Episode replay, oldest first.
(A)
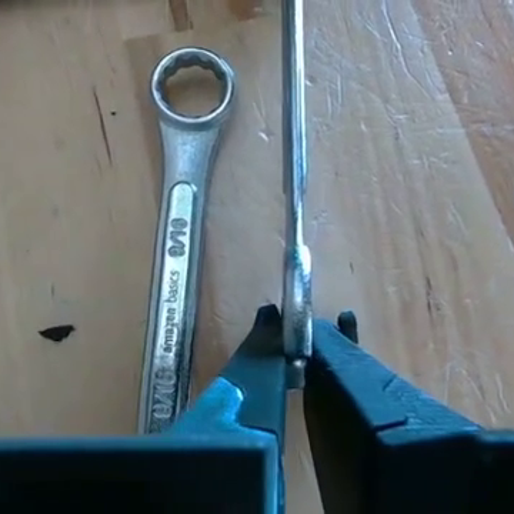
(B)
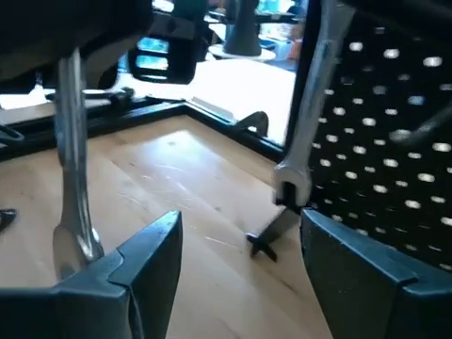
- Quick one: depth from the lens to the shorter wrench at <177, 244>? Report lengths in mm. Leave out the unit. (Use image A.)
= 115
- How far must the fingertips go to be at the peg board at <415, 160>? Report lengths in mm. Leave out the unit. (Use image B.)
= 179
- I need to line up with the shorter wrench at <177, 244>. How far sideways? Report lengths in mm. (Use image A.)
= left by 29
